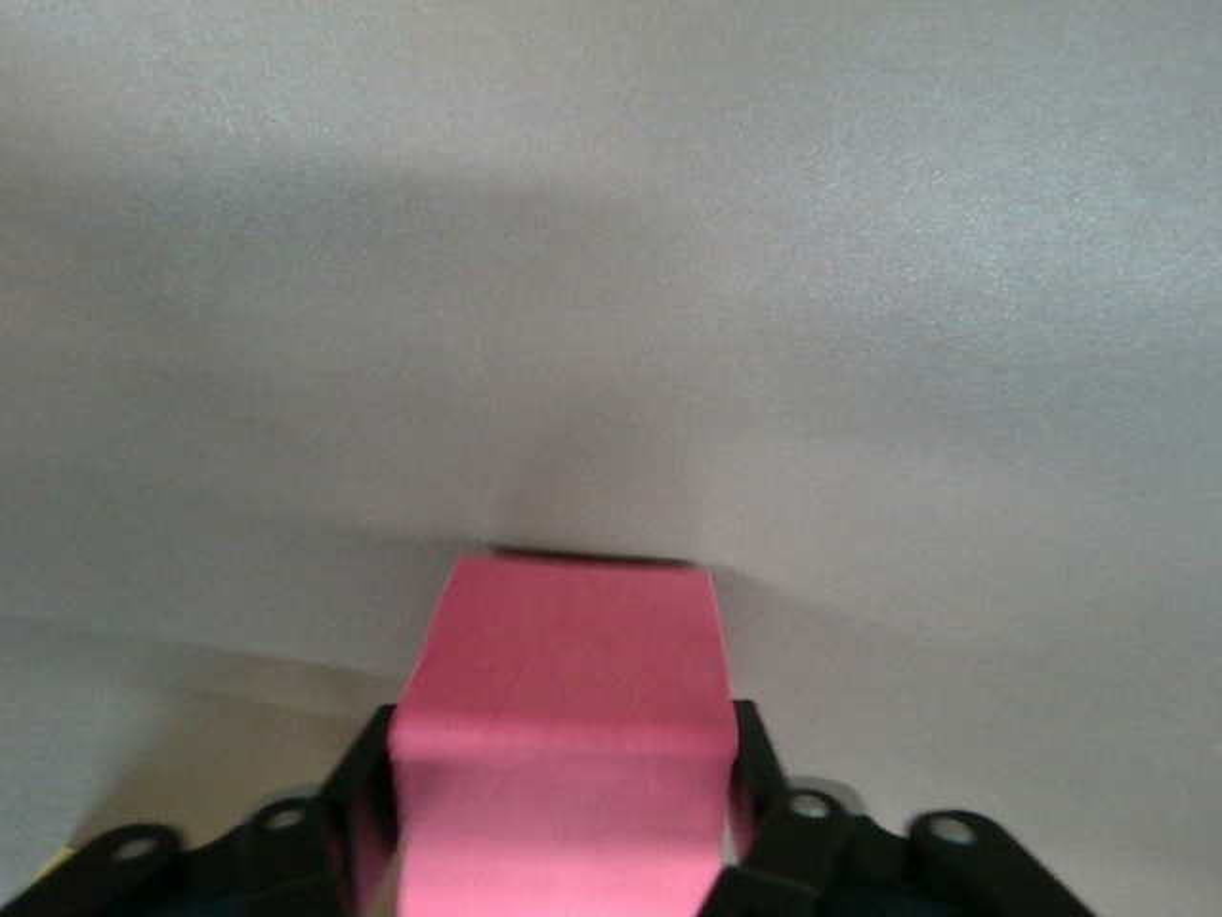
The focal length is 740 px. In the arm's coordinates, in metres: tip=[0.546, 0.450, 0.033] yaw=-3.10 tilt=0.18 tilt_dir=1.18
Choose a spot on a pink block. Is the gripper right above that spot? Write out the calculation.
Pink block: pixel (569, 707)
Spot straight below the gripper: (566, 730)
Offset right in the picture ≈ 0.005 m
Offset up in the picture ≈ 0.022 m
Picture right, in the arm's axes = (cos(yaw), sin(yaw)) = (cos(-3.10), sin(-3.10)) = (-0.999, -0.042)
Picture up, in the arm's axes = (-sin(yaw), cos(yaw)) = (0.042, -0.999)
Move = offset right * picture right + offset up * picture up = 0.005 * (-0.999, -0.042) + 0.022 * (0.042, -0.999) = (-0.004, -0.022) m
New position = tip + move = (0.546, 0.450) + (-0.004, -0.022) = (0.542, 0.428) m
Length of the move = sqrt((-0.004)^2 + (-0.022)^2) = 0.022 m
Lined up (within 0.02 m)? 0.022 >= 0.02, so no
